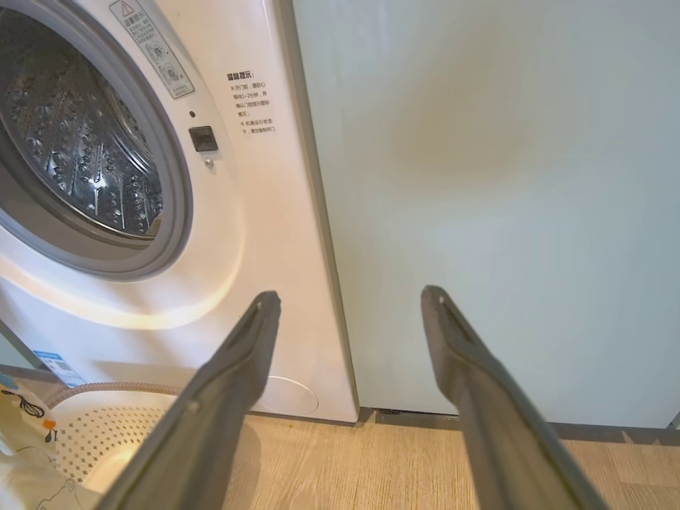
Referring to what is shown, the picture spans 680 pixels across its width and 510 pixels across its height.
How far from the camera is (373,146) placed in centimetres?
27.9

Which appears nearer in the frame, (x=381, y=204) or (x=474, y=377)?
(x=474, y=377)

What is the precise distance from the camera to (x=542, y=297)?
0.337 meters

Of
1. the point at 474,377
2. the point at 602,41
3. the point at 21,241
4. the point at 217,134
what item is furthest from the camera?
the point at 21,241

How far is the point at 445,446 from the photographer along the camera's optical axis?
0.530 metres

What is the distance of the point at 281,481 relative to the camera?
521 mm

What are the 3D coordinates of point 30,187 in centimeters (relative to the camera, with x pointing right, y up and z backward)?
(-42.0, 9.2, -46.9)

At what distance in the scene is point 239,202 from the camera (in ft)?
1.130

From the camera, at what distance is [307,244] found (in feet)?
1.146

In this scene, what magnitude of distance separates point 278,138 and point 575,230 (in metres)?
0.265

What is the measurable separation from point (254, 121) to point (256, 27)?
0.067 m

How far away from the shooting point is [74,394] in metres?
0.530

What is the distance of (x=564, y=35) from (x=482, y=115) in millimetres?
68

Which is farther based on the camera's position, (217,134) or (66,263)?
(66,263)

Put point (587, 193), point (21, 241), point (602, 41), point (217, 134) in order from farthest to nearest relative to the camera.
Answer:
point (21, 241) → point (217, 134) → point (587, 193) → point (602, 41)

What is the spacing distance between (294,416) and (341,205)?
440 millimetres

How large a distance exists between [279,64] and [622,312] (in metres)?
0.388

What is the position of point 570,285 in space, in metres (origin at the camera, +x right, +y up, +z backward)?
(0.221, -0.029, -0.323)

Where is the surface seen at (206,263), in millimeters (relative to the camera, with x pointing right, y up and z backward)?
(-158, -10, -417)

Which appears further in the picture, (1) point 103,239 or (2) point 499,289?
(1) point 103,239

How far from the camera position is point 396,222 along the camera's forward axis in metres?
0.317

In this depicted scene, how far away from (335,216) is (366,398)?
0.301 meters

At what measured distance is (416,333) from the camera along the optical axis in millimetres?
400
